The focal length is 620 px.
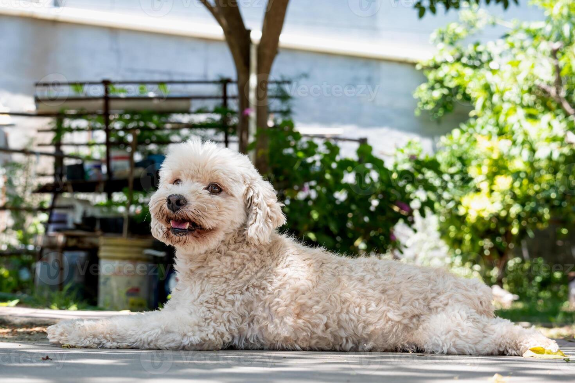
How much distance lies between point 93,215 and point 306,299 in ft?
17.7

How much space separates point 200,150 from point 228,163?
0.56ft

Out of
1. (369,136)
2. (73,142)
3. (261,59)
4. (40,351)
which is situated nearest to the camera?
(40,351)

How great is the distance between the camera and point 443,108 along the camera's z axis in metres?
12.0

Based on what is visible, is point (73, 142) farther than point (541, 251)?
No

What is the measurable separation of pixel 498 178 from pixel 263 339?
26.1 ft

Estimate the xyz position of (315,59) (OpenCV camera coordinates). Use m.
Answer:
(0.55, -2.58, 12.18)

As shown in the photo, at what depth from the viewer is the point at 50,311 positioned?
209 inches

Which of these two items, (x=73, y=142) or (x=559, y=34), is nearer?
(x=559, y=34)

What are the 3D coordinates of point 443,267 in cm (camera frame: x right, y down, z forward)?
(95, 46, 378)

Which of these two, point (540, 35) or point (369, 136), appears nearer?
point (540, 35)

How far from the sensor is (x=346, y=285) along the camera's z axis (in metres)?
3.38

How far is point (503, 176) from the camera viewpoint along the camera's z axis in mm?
10406

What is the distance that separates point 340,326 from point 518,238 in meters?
9.02

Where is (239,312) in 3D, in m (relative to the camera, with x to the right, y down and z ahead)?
(-0.26, 0.65, 3.34)

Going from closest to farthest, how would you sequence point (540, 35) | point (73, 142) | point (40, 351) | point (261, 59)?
point (40, 351), point (261, 59), point (540, 35), point (73, 142)

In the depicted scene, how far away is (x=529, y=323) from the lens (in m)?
6.88

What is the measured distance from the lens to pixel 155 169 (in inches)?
288

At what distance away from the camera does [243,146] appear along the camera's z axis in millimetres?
6848

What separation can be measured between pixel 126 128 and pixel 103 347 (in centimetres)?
575

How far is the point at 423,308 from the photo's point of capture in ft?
11.1

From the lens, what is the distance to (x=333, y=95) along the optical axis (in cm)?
1215

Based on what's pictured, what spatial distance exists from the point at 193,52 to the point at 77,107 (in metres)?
3.39
